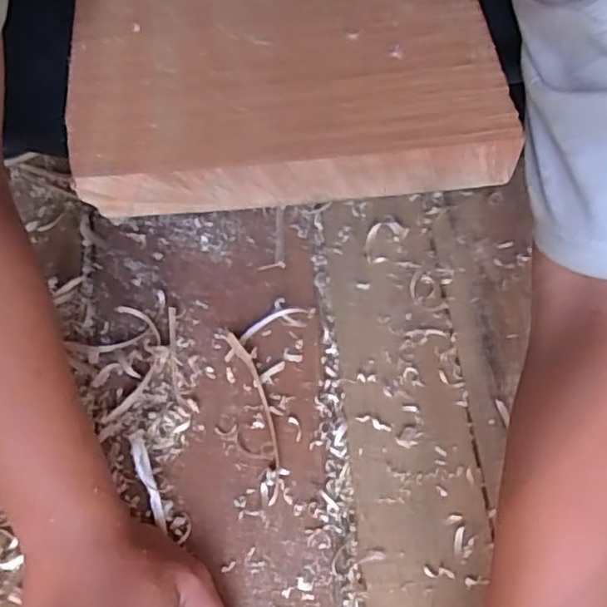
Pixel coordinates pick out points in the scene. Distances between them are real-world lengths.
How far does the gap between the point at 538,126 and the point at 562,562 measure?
0.627ft

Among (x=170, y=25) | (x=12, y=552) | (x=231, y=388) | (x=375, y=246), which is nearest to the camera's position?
(x=170, y=25)

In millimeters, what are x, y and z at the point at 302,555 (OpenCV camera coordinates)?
(-1, 155, 390)

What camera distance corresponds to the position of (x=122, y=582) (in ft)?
1.122

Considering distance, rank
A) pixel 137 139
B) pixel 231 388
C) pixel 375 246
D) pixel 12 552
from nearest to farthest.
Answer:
1. pixel 137 139
2. pixel 12 552
3. pixel 231 388
4. pixel 375 246

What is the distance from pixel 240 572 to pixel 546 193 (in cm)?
27.7

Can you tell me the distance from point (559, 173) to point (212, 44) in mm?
173

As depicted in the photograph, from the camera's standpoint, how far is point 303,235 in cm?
49.1

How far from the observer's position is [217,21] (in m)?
0.315

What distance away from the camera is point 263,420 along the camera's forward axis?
425mm

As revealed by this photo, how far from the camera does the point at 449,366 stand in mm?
451

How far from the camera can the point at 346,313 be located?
46.0 cm

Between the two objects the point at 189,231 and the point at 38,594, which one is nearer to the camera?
the point at 38,594

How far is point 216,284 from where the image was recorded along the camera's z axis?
469 mm

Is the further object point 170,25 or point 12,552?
point 12,552

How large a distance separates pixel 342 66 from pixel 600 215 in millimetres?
136

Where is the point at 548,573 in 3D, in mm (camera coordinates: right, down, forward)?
(109, 120, 282)

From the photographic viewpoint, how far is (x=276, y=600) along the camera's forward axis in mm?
378

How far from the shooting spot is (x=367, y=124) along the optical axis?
281 mm

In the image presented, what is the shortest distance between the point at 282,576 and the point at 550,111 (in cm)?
29.7

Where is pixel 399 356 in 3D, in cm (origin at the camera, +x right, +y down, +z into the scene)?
(6.8, 3.7, 44.6)

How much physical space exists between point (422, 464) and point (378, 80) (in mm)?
246

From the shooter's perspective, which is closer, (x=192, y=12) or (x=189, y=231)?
(x=192, y=12)
